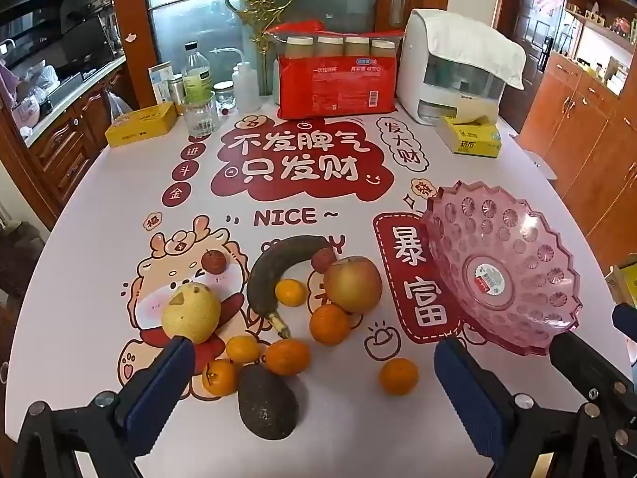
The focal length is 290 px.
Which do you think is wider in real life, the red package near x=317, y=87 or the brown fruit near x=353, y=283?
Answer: red package
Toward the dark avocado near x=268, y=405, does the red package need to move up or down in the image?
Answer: down
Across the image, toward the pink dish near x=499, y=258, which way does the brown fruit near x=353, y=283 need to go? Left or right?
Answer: right
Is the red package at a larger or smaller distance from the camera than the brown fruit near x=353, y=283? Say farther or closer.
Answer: farther
